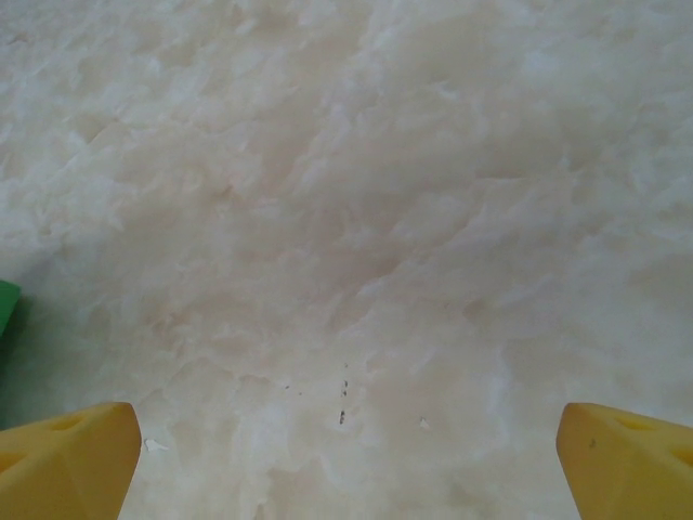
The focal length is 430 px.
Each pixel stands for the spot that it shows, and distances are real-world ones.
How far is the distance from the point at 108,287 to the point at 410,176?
0.684ft

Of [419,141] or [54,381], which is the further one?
[54,381]

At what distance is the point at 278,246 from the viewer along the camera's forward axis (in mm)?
248

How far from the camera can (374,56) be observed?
262 mm

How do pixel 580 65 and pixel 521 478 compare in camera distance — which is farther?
pixel 580 65

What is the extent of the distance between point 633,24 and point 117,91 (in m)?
0.35

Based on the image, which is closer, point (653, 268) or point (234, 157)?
point (653, 268)

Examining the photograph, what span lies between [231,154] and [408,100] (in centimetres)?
11.8

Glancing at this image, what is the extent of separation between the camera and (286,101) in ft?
0.90

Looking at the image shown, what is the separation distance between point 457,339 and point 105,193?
0.26m

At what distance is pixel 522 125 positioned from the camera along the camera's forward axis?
0.724 ft

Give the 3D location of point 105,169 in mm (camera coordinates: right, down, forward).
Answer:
(-178, -70, 312)

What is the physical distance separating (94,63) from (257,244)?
240 mm

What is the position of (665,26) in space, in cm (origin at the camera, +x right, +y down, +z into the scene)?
(15.9, -11.9, 21.1)

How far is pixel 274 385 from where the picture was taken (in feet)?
0.74

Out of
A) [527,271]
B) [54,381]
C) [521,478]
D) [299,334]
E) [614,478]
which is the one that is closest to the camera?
[614,478]

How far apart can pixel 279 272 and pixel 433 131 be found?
0.12 meters

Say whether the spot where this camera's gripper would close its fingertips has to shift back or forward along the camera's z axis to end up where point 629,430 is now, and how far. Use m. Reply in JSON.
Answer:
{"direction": "back", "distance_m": 0.018}

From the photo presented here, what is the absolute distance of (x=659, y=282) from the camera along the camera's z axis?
18.2cm

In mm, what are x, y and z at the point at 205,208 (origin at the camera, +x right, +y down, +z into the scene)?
(-91, -36, 272)

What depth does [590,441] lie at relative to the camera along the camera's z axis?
83 millimetres

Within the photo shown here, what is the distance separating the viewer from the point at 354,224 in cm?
23.6

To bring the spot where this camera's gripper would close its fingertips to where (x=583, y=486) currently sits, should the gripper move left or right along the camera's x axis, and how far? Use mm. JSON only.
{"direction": "right", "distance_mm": 47}

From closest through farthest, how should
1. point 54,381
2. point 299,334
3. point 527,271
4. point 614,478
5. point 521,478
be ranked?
1. point 614,478
2. point 521,478
3. point 527,271
4. point 299,334
5. point 54,381

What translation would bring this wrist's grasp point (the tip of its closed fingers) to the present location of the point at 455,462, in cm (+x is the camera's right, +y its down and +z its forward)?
(4.8, 5.3, 9.6)

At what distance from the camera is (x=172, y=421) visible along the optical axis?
23.9cm

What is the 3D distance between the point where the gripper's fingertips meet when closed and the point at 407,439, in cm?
11.8
